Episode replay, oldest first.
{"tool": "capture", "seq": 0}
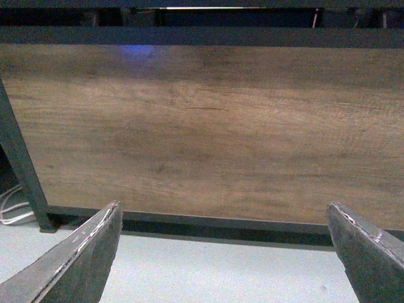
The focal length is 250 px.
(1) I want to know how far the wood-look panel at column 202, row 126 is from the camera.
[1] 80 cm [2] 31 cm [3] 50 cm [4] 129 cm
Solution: 3
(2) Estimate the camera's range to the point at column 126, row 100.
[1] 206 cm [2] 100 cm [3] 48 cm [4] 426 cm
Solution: 3
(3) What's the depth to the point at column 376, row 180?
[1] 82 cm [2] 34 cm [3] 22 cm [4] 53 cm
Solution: 4
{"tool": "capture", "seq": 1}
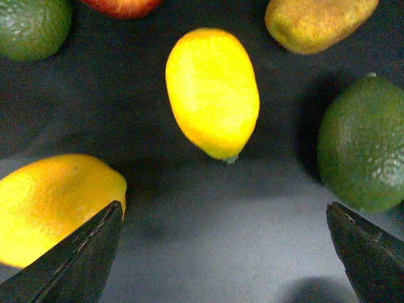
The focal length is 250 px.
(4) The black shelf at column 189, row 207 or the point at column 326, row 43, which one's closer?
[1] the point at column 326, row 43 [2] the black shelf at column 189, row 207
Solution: 1
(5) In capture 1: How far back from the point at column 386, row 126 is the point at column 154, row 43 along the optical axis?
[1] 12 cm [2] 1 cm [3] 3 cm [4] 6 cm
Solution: 4
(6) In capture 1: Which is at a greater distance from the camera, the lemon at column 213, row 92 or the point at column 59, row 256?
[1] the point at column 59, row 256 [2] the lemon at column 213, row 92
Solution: 2
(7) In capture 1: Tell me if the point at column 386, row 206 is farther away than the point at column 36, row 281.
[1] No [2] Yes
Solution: 2
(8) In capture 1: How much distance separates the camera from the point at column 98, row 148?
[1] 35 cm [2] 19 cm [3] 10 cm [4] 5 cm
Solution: 2
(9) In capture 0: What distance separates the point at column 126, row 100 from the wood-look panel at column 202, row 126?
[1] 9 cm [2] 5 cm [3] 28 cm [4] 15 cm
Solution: 4
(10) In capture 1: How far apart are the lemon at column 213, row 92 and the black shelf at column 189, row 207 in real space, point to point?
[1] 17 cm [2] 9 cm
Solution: 2
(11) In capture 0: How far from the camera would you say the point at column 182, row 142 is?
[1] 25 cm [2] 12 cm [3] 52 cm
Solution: 3
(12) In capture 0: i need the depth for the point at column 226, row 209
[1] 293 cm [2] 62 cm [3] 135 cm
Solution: 2
